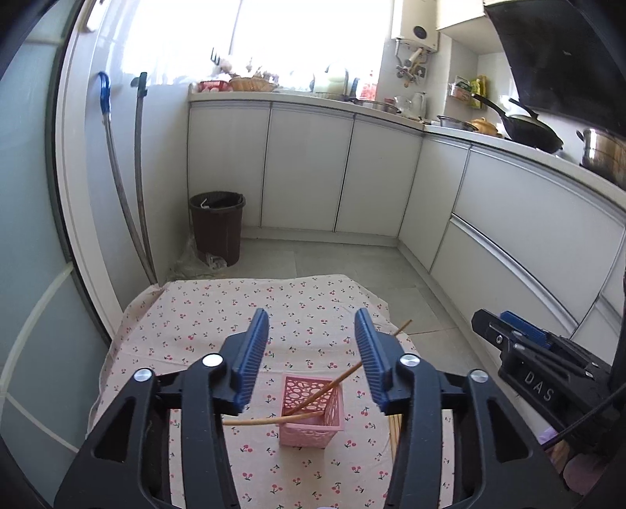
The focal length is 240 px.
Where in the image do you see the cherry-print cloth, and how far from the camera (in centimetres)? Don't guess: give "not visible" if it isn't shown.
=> column 219, row 313, 46.6 centimeters
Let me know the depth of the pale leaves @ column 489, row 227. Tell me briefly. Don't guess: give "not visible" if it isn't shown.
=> not visible
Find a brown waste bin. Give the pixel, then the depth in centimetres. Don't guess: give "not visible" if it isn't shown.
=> column 216, row 226, 91.4 centimeters
